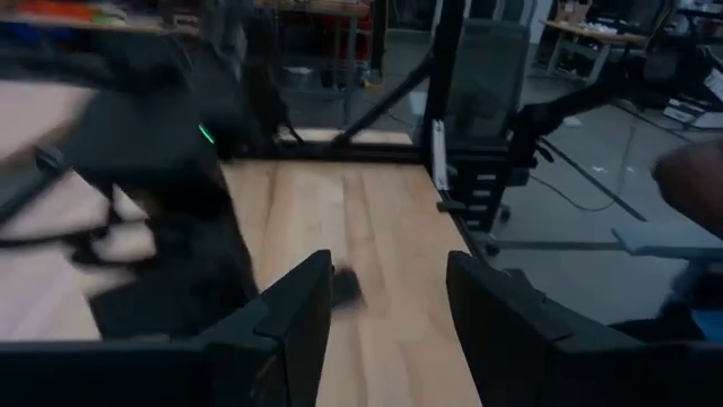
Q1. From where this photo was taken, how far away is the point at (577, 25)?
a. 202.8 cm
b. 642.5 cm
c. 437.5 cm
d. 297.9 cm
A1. c. 437.5 cm

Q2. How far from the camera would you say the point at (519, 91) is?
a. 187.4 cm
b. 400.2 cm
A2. a. 187.4 cm

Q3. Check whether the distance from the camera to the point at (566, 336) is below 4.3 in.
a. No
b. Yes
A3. b. Yes

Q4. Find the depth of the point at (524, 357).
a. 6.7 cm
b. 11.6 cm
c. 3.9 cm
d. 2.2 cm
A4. a. 6.7 cm

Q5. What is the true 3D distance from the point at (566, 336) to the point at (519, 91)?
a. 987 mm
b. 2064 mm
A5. b. 2064 mm

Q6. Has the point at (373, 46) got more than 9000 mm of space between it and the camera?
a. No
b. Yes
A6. a. No

